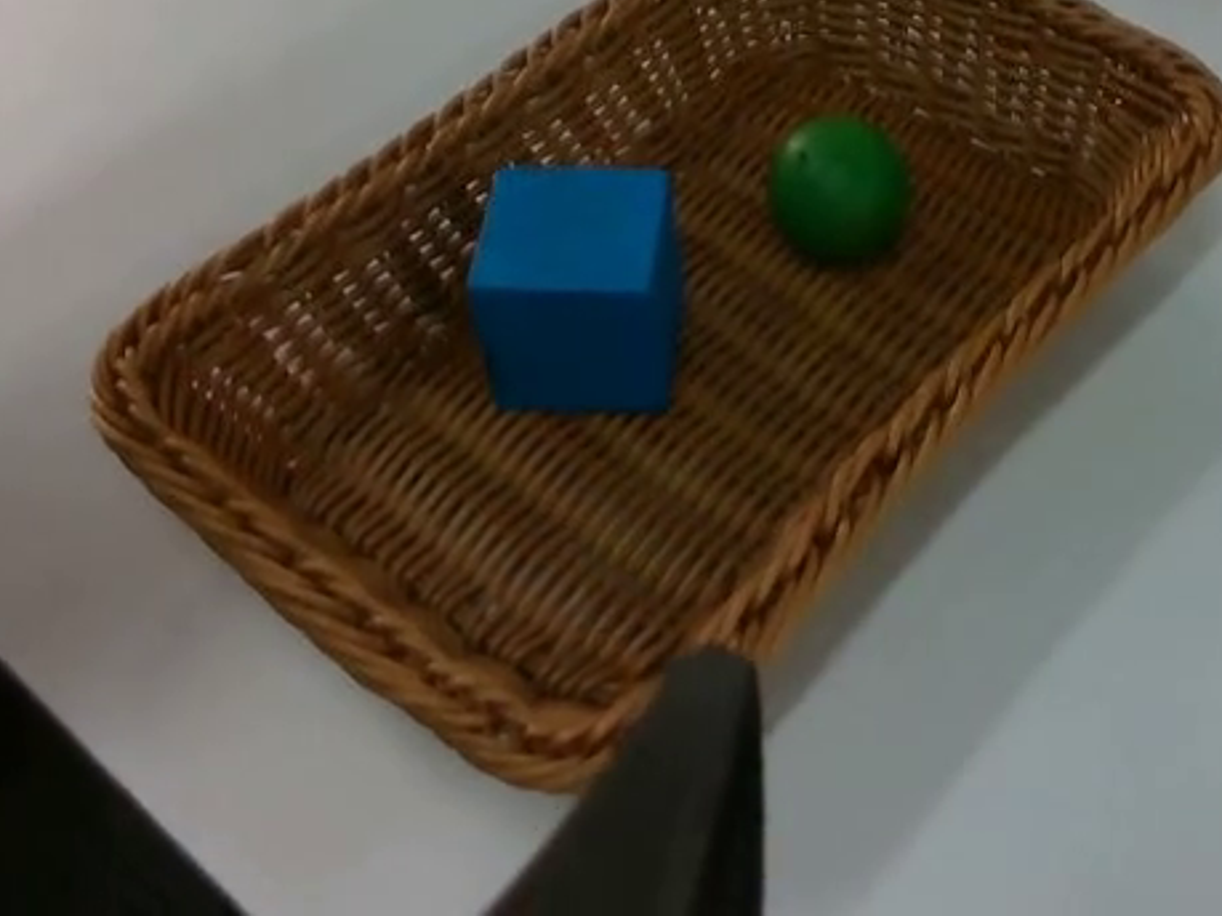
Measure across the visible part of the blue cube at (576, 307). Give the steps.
True size ≈ 7.0 cm
Edge pixels: (576, 169), (576, 411)
Size in the image = 411 - 169 = 242 px
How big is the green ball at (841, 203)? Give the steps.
True size ≈ 4.5 cm
Edge pixels: (841, 115), (841, 262)
Size in the image = 262 - 115 = 147 px
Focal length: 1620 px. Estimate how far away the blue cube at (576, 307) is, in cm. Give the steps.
Distance from the camera = focal length · true size / size in the image = 1620 · 7.0 / 242 = 46.9 cm
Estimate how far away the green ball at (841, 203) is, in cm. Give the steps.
Distance from the camera = focal length · true size / size in the image = 1620 · 4.5 / 147 = 49.6 cm
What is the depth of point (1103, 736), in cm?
41.8
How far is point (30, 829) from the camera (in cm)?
40.2
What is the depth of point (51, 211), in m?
0.541
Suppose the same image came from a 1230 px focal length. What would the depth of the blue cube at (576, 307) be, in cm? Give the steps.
Distance from the camera = focal length · true size / size in the image = 1230 · 7.0 / 242 = 35.6 cm
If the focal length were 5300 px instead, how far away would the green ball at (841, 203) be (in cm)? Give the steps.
Distance from the camera = focal length · true size / size in the image = 5300 · 4.5 / 147 = 162.2 cm
